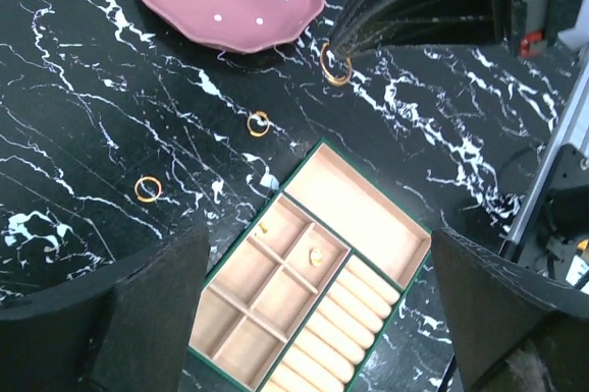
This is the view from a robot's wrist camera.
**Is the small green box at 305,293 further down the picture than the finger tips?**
Yes

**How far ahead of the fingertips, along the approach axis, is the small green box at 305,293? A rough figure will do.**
8 centimeters

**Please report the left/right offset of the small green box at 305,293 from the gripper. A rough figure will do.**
Left by 2 centimeters

